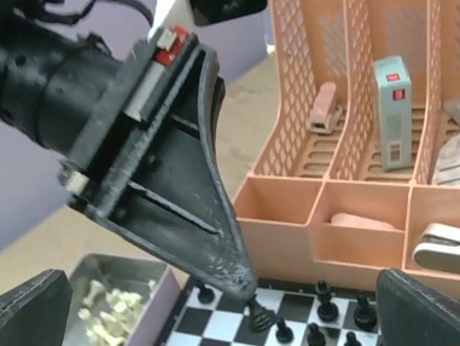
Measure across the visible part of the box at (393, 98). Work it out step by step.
Real size ~ 12.4 cm
Edges: (390, 57), (399, 168)
Size in pixels = sqrt((399 - 390)**2 + (168 - 57)**2) = 111 px
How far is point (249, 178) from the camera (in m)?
0.535
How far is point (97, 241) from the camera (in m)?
0.670
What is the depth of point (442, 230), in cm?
46.7
